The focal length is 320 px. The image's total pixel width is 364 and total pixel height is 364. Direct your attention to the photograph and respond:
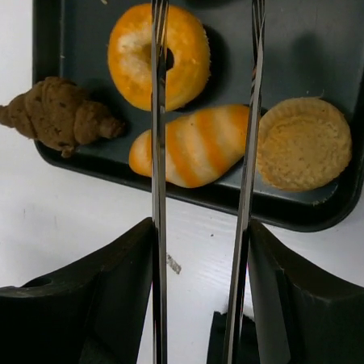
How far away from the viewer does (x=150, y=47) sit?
264 mm

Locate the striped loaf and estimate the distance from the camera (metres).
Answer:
(199, 147), 0.243 metres

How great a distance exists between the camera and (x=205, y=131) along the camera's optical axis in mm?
240

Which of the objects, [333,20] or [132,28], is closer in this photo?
[333,20]

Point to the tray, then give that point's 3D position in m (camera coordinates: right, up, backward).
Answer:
(304, 41), at (0.089, 0.103, -0.223)

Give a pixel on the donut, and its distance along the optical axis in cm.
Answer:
(187, 57), 24.0 cm

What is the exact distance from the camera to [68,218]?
0.397 meters

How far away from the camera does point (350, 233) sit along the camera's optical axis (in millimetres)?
222

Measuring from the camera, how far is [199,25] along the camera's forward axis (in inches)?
9.55

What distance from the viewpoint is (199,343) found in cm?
31.1

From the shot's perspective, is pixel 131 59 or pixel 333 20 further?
pixel 131 59

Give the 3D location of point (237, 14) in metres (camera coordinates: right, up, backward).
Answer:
(0.044, 0.133, -0.248)

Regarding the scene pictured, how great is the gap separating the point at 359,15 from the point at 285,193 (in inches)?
5.26

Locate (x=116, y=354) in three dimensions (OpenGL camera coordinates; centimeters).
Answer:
(-1.8, -4.9, -9.1)

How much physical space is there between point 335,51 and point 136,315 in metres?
0.210

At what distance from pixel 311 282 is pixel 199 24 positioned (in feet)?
0.742

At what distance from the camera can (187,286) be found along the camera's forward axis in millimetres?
312

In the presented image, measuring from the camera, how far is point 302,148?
7.74 inches

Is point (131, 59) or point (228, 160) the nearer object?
point (228, 160)

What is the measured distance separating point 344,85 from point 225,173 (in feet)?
0.374
